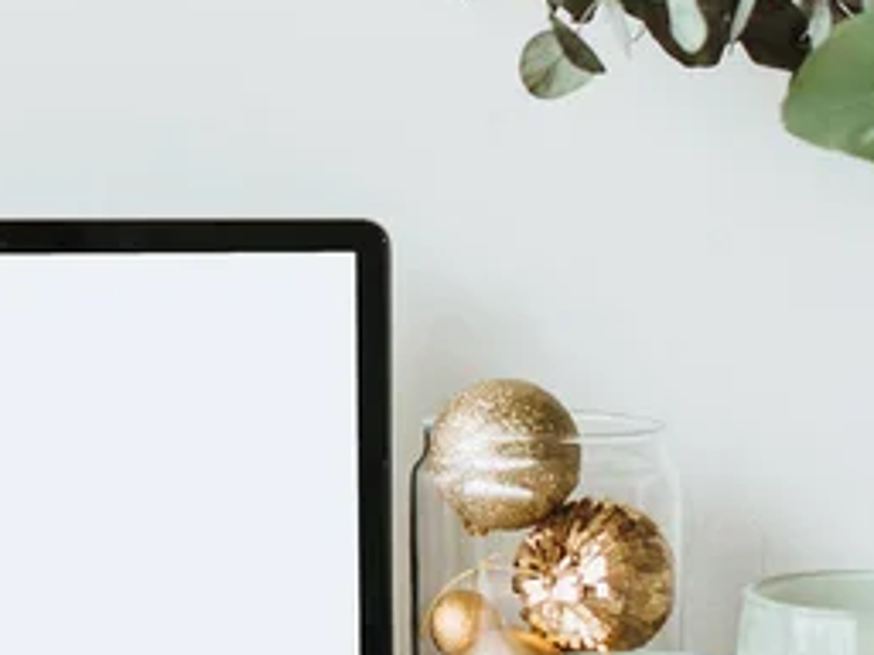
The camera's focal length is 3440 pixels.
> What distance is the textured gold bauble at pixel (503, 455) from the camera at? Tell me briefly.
Close to 1.36 m.
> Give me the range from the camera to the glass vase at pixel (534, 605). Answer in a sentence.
The glass vase at pixel (534, 605) sits about 1.36 m away.
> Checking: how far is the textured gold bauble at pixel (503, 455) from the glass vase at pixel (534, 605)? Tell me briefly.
Somewhere around 0.06 m.
